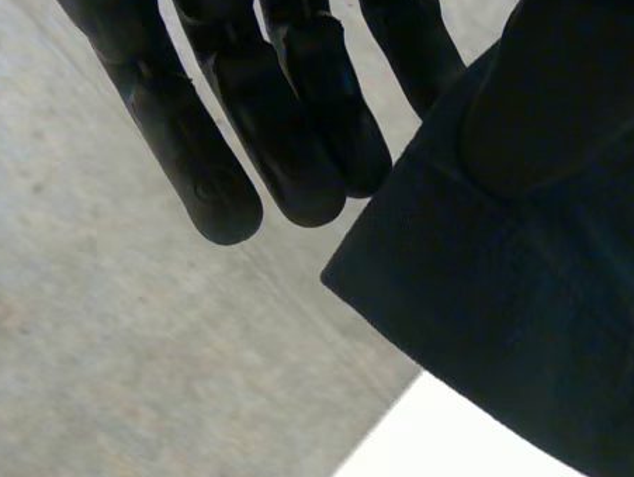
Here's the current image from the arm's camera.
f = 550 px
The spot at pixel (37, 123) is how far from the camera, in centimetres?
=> about 66.2 cm
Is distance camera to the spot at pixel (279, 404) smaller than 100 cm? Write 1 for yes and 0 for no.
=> 1
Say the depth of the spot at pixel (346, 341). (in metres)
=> about 0.723 m
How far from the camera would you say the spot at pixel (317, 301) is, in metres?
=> about 0.721 m
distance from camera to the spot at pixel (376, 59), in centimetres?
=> about 78.9 cm
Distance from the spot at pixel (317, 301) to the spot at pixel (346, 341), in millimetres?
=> about 65 mm
